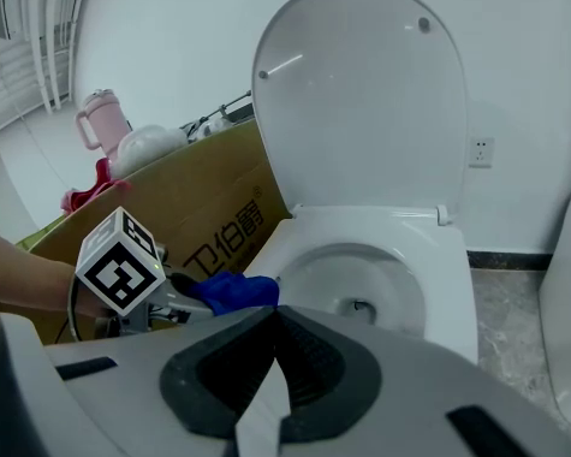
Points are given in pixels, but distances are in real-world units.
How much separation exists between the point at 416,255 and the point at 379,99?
0.24 meters

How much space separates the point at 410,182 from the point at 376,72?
18.1cm

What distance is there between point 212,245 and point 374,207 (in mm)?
349

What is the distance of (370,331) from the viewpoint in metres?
0.07

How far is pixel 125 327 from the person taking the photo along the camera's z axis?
0.14m

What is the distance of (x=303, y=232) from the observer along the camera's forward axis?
369mm

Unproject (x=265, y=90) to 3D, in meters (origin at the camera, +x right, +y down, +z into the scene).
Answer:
(-0.036, -0.262, 0.291)

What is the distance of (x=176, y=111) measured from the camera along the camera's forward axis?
76.7cm

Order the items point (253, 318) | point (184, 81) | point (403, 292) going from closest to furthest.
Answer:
point (253, 318) → point (403, 292) → point (184, 81)

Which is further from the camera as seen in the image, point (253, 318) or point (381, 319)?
point (381, 319)

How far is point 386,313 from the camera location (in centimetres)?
34.8

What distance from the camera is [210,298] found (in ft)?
0.75

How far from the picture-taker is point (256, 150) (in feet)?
1.57

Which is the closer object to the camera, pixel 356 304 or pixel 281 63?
pixel 281 63

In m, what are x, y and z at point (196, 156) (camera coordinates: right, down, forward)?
(-0.183, -0.147, 0.333)

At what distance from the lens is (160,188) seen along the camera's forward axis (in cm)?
28.0

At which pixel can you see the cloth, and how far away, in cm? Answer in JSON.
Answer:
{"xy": [237, 292], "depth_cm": 24.7}

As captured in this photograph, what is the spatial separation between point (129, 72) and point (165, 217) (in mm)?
1345

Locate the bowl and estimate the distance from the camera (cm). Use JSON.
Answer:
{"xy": [361, 278], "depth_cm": 40.1}
